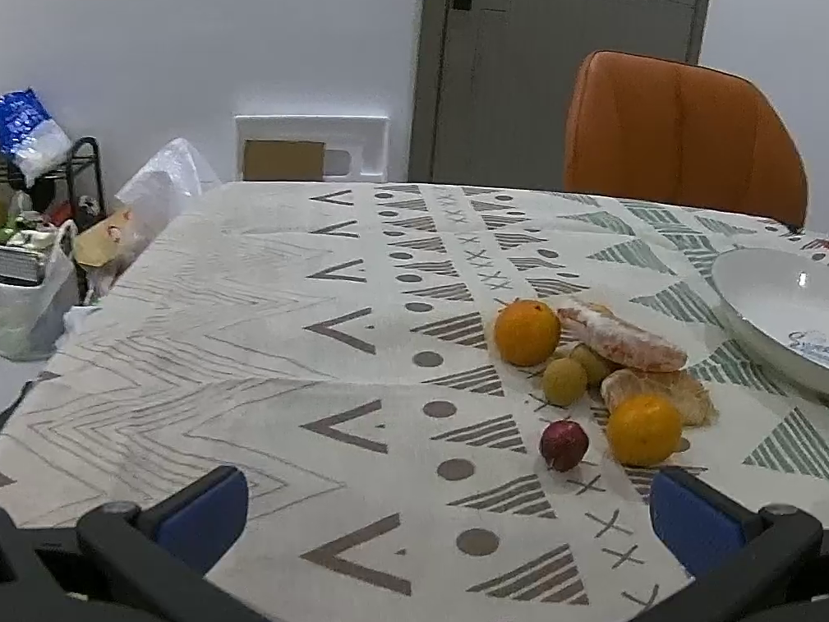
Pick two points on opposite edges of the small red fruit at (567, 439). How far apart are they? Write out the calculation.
Actual span ≈ 2.4 cm
Opposite edges: (546, 461), (581, 426)
Span in pixels = √((581 − 546)² + (461 − 426)²) = 49 px
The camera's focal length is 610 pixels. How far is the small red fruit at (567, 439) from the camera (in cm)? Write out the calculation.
Distance from the camera = focal length × actual span ÷ span in pixels = 610 × 2.4 ÷ 49 = 29.9 cm
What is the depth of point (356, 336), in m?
0.376
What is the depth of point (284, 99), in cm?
169.1
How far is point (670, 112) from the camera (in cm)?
91.4
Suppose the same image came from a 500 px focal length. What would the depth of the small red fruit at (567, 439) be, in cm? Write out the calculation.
Distance from the camera = focal length × actual span ÷ span in pixels = 500 × 2.4 ÷ 49 = 24.5 cm
